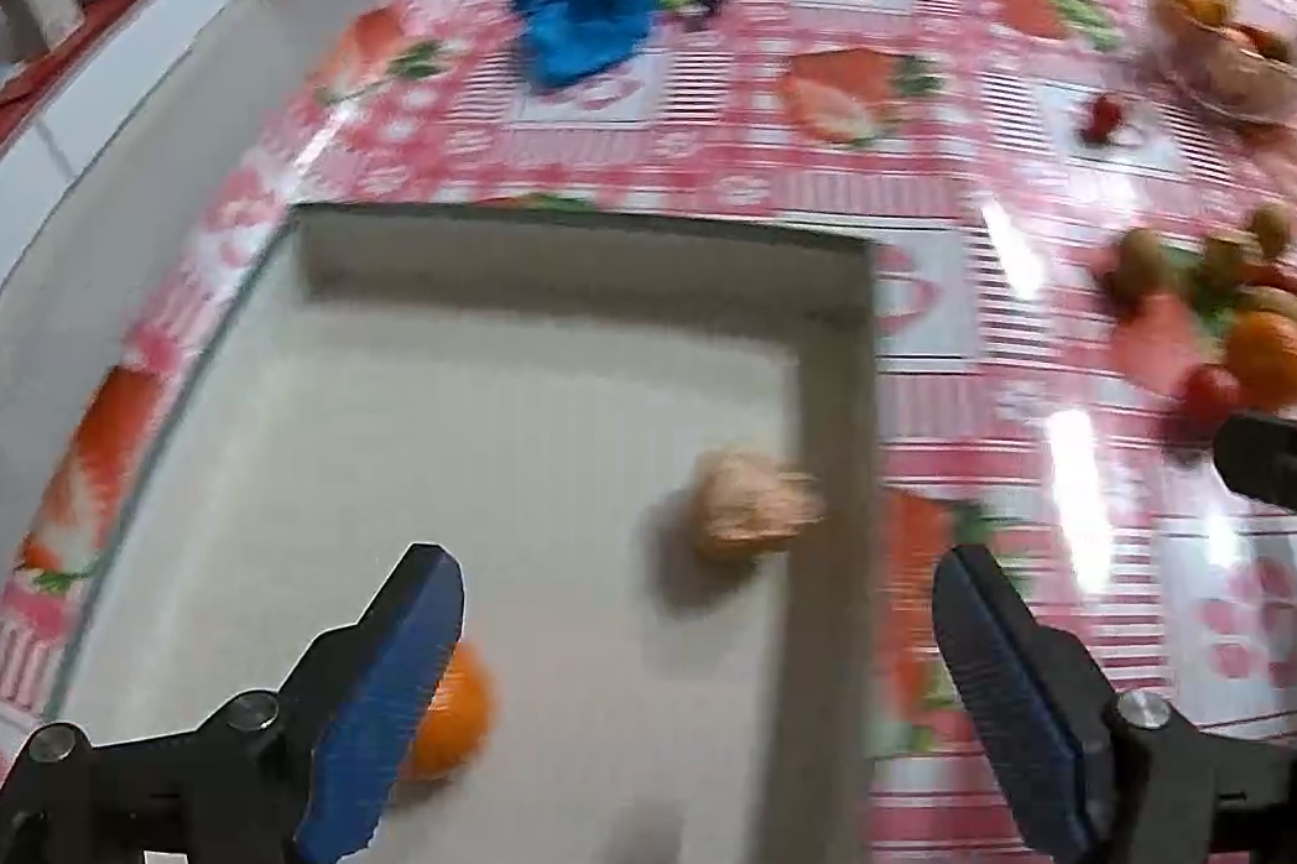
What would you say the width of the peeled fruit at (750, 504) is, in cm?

3.0 cm.

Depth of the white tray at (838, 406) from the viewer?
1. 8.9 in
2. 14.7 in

1

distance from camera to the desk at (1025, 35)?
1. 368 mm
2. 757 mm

1

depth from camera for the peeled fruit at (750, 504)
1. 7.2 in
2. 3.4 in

1

